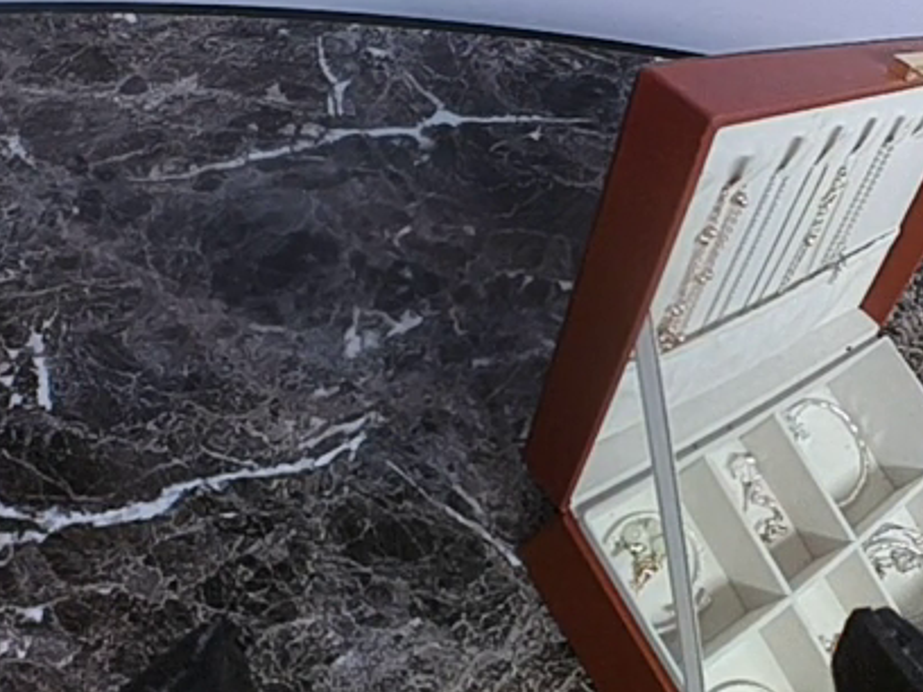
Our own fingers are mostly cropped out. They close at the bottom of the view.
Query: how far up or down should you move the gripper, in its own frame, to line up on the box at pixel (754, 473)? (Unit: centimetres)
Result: 17.3 cm down
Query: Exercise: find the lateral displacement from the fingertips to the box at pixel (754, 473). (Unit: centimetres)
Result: 11.4 cm right
